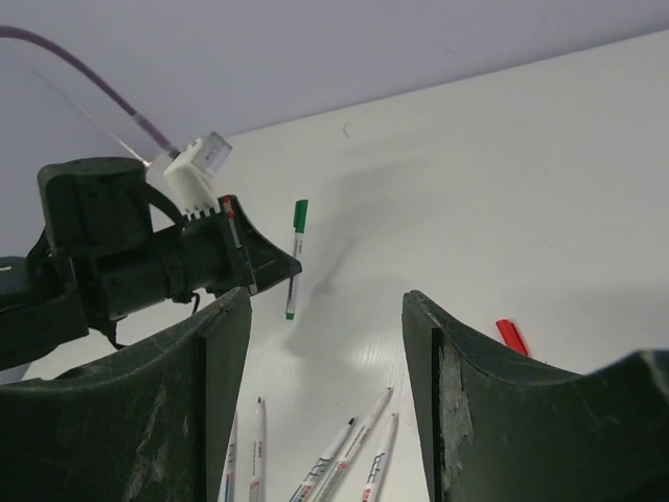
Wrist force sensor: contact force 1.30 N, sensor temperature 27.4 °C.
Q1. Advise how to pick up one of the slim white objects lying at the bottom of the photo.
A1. Pinch it gently across its middle

Q2. In the approach direction, what's the distance between the fingertips and the red cap at pixel 511,335, in centimetres? Leave out the unit.
A2. 8.5

Q3. Which way is the red cap at pixel 511,335 from the gripper, left or right?
A3. right

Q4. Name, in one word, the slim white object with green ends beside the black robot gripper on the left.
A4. Marker

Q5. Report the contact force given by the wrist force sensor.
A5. 1.30 N

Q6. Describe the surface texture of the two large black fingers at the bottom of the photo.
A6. Their dark surfaces are covered in fine, closely spaced lines.

